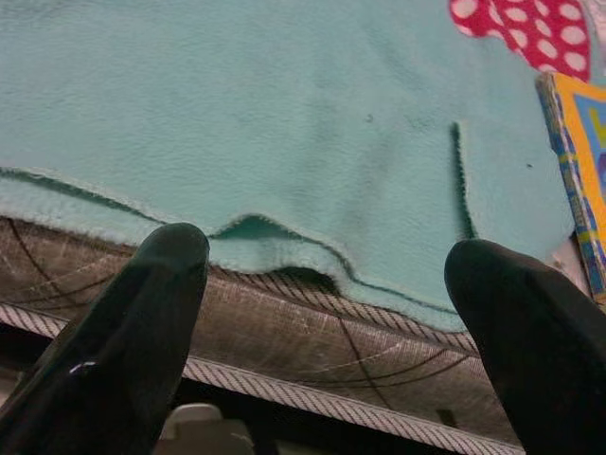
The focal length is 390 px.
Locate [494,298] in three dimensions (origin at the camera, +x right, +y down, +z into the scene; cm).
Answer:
(4.0, 1.5, 8.0)

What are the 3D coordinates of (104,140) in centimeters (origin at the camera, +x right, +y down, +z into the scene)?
(-8.5, -3.7, 15.8)

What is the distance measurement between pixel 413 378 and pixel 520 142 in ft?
0.54

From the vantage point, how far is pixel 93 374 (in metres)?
0.05

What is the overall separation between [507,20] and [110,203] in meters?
0.33

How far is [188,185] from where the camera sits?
161 mm

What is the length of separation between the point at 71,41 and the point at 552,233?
269mm

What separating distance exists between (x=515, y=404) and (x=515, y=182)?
0.593 feet

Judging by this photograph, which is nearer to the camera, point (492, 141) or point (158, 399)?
point (158, 399)

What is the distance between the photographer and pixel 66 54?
0.558 feet

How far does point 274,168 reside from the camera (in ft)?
0.58

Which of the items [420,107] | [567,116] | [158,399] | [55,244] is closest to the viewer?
[158,399]

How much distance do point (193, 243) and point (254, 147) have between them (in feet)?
0.32

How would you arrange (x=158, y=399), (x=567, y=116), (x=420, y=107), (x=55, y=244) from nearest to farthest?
(x=158, y=399)
(x=55, y=244)
(x=420, y=107)
(x=567, y=116)

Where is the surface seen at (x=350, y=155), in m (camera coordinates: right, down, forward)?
(0.023, -0.037, 0.193)

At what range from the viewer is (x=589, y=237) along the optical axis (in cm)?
22.0

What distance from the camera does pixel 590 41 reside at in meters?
0.34

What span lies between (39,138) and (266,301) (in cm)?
11.3

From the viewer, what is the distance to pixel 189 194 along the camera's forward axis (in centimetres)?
15.9

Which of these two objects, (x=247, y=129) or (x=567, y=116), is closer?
(x=247, y=129)

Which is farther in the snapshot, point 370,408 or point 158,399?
point 370,408

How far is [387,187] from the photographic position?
0.627 feet

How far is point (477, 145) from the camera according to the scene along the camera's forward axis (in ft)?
0.74
